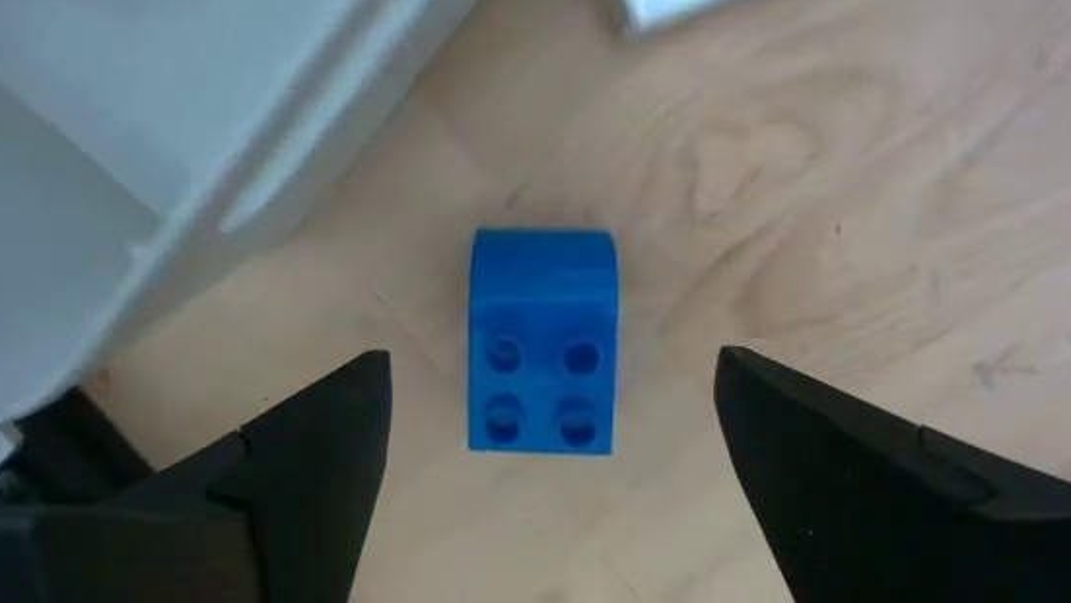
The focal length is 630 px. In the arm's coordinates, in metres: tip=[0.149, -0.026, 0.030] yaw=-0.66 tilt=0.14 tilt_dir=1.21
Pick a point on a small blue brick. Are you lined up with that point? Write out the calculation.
Small blue brick: pixel (541, 341)
Going straight down, the gripper lands at: (544, 326)
Error right in the image ≈ -0.001 m
Error up in the image ≈ -0.004 m
Image right, in the arm's axes = (cos(yaw), sin(yaw)) = (cos(-0.66), sin(-0.66)) = (0.790, -0.613)
Image up, in the arm's axes = (-sin(yaw), cos(yaw)) = (0.613, 0.790)
Move = error right * image right + error up * image up = -0.001 * (0.790, -0.613) + (-0.004) * (0.613, 0.790) = (-0.003, -0.003) m
New position = tip + move = (0.149, -0.026) + (-0.003, -0.003) = (0.146, -0.029) m
Length of the move = sqrt((-0.003)^2 + (-0.003)^2) = 0.004 m
Lined up (within 0.02 m)? 0.004 < 0.02, so yes
